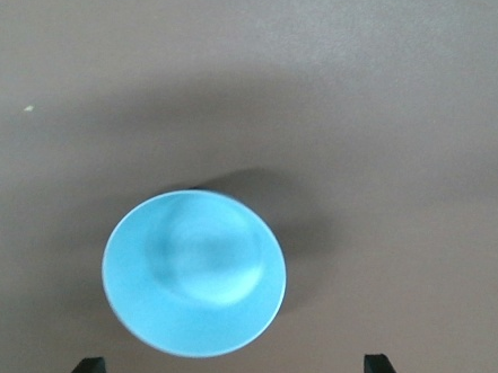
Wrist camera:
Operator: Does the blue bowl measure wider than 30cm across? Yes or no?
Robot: no
